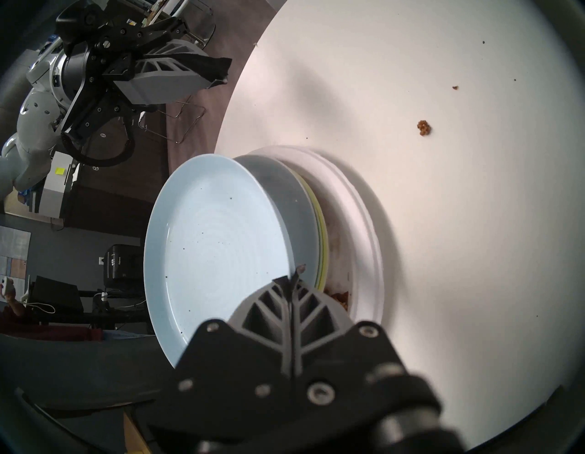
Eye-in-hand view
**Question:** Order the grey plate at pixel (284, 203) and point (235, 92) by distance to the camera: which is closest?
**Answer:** grey plate at pixel (284, 203)

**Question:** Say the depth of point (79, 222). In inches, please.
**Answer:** 68.1

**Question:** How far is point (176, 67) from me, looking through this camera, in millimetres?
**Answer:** 131

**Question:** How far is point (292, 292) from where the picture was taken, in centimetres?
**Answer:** 10.5

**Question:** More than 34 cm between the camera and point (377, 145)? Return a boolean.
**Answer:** false

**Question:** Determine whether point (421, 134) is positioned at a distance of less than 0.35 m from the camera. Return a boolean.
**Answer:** true

